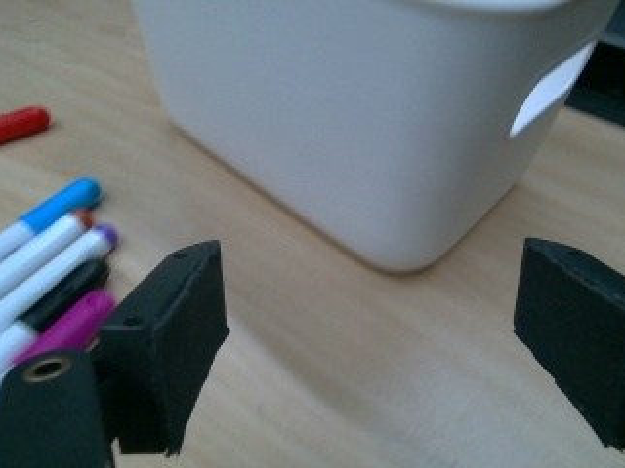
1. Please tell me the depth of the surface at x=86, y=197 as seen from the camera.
around 262 mm
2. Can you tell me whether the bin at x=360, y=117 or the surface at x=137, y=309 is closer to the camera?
the surface at x=137, y=309
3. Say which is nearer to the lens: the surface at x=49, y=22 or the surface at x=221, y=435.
the surface at x=221, y=435
